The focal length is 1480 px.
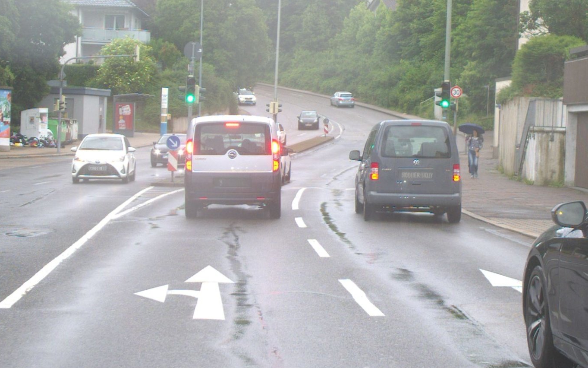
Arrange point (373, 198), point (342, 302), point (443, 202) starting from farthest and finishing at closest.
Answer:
point (373, 198) > point (443, 202) > point (342, 302)

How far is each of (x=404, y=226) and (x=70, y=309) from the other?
41.7ft

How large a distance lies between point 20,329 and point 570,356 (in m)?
4.48

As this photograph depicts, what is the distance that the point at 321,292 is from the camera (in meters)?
14.4

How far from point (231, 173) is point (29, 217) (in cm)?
362

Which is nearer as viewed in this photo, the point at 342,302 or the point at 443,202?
the point at 342,302

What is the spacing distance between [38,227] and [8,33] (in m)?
54.8

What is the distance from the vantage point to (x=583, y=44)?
49.8m

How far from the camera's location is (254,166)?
26176 millimetres

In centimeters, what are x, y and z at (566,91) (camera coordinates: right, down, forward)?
(897, -301, 4886)

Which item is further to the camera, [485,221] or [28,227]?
[485,221]

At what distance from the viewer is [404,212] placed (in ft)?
86.5

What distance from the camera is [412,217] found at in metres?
27.6

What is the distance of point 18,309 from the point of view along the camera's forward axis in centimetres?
1263

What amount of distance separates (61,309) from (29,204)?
58.7 feet

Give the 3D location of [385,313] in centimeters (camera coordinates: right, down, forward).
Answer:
(79, 110, 1274)

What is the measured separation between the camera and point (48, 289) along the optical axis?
14.4 meters

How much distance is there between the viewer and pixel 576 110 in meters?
46.9

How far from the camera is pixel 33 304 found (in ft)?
43.4

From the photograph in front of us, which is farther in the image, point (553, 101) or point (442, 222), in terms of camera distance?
point (553, 101)

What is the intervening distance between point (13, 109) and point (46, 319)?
6748 cm

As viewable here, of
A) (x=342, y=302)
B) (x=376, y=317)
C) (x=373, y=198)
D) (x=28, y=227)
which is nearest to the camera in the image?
(x=376, y=317)

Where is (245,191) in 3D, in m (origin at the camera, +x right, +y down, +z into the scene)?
(-0.86, 0.12, 26.08)
